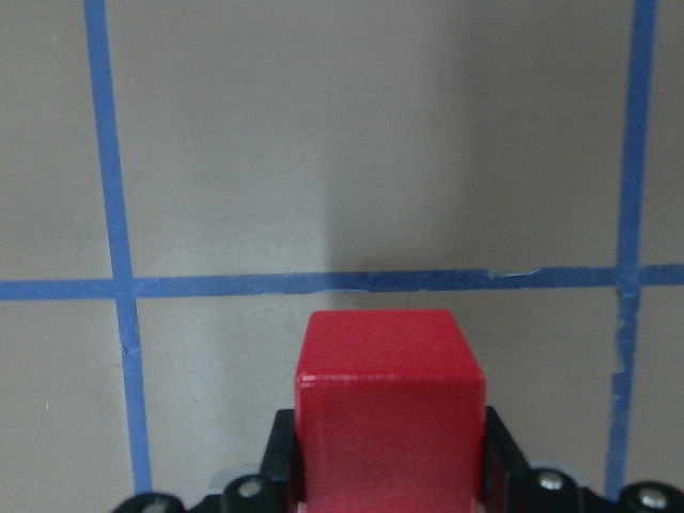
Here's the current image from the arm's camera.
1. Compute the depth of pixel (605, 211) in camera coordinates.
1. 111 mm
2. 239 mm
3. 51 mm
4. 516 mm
2.
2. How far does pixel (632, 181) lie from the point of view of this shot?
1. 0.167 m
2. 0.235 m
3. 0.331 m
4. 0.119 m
2.
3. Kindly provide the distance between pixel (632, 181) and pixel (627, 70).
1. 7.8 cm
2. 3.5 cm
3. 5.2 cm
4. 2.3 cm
3.
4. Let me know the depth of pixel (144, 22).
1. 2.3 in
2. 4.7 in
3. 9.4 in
3.
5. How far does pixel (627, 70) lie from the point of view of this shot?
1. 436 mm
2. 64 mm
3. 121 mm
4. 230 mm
4.
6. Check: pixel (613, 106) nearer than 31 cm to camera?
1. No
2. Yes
2.
